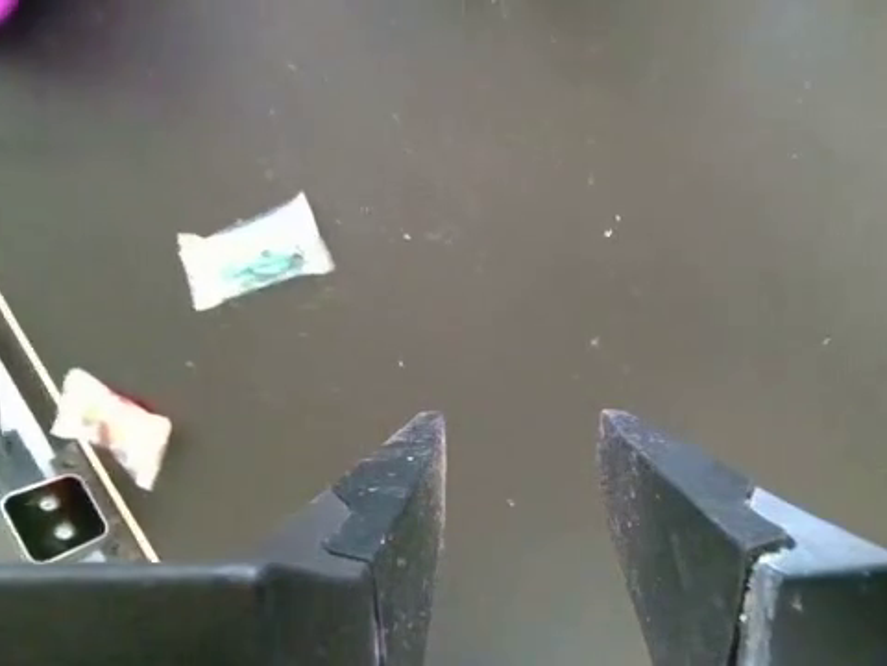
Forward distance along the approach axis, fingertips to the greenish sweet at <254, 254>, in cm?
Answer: 20.2 cm.
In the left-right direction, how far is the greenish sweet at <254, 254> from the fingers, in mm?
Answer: Left 123 mm.
